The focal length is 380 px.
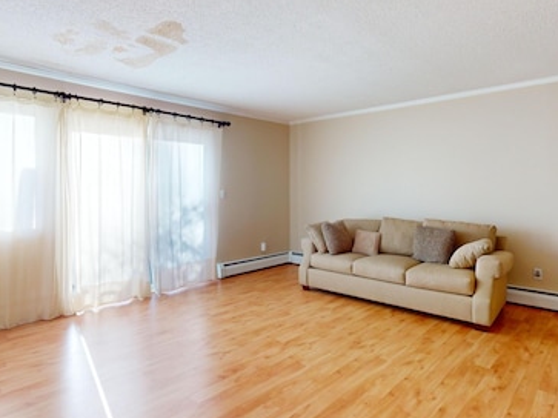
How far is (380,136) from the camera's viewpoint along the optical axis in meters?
5.31

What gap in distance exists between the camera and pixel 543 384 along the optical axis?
259 cm

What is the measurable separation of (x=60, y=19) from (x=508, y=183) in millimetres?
4559

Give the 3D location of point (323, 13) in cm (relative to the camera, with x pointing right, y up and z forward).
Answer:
(29, 129, 241)

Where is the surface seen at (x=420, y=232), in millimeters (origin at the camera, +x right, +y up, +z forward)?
(1604, -258, 4358)

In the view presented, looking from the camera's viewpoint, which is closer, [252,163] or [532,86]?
[532,86]

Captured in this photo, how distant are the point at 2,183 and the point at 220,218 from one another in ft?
8.69

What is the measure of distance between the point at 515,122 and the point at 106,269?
4.77 metres

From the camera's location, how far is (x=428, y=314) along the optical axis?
3935 mm

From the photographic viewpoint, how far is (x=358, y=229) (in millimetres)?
5079

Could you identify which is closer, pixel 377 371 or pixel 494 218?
pixel 377 371

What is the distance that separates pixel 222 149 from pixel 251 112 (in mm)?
774

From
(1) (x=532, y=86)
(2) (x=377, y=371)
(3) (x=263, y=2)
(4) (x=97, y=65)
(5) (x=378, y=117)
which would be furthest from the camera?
(5) (x=378, y=117)

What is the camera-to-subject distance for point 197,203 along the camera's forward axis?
4.93m

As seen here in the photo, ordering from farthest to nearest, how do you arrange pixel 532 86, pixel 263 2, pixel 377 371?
pixel 532 86
pixel 377 371
pixel 263 2

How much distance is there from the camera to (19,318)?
11.5 feet

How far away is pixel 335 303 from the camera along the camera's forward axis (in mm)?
4296

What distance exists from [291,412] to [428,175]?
361cm

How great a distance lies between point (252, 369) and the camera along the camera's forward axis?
274 cm

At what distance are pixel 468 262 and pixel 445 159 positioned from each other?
5.06 ft

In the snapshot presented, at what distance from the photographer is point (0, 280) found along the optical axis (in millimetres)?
3364

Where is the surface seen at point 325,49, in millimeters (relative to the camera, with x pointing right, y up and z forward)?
(377, 1329, 3064)
